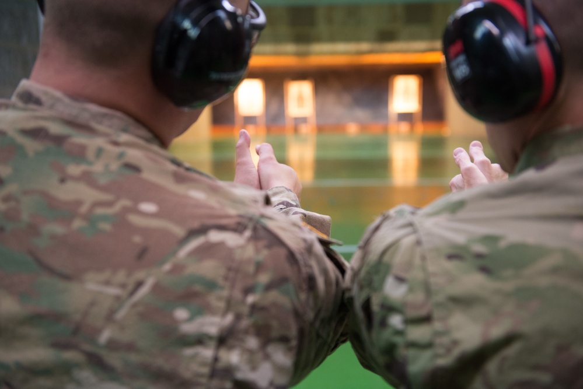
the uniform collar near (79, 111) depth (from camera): 83.2 cm
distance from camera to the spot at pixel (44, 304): 77.7 cm
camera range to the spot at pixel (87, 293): 77.6 cm
